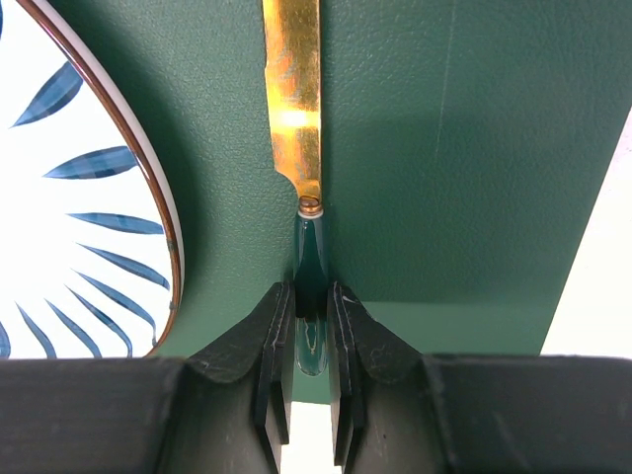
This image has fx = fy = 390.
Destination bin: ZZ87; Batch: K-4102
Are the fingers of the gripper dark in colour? Yes, the fingers of the gripper are dark in colour.
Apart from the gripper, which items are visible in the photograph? A gold-bladed knife, a blue-and-white dish and a green mat or board on a white surface.
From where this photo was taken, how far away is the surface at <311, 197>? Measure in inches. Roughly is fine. 5 in.
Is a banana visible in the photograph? No, there is none.
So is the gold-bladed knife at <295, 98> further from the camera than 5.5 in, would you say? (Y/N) N.
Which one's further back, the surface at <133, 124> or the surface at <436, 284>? The surface at <436, 284>.
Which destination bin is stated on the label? ZZ87
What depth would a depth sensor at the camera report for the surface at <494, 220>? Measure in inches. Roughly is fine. 5 in.
